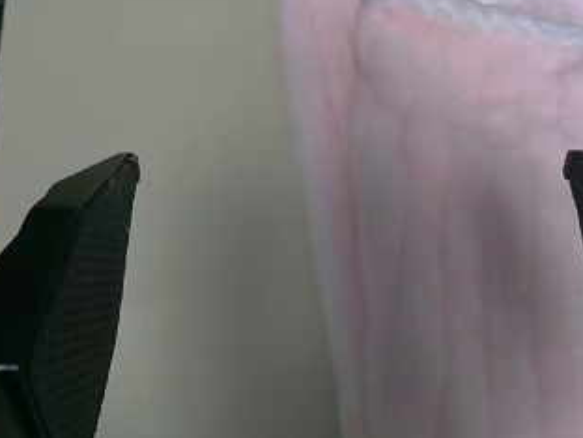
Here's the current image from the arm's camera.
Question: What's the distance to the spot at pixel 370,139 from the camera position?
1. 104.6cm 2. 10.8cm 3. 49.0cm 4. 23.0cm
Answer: 4

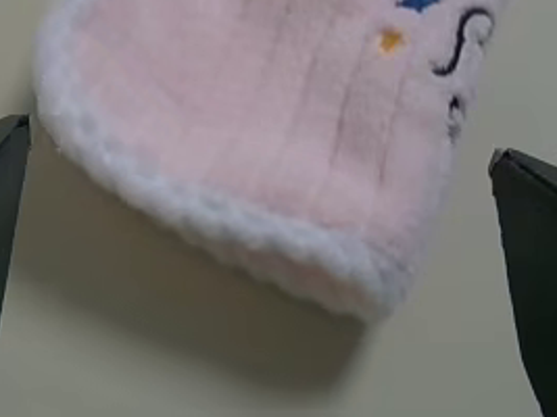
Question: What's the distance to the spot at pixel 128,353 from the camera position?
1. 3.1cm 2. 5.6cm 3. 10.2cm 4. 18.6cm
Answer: 4

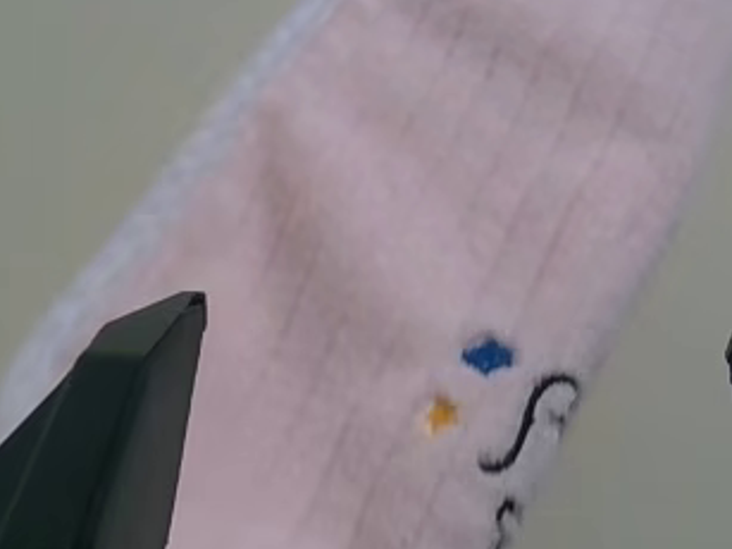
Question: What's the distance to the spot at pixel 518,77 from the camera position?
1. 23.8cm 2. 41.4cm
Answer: 1

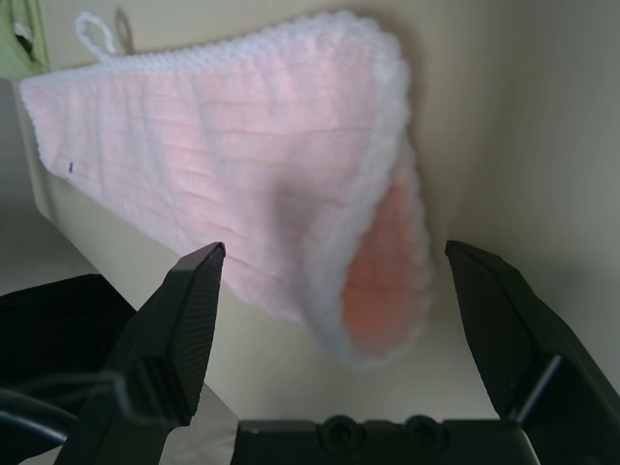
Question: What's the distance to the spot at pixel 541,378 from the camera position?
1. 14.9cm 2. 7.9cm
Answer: 2

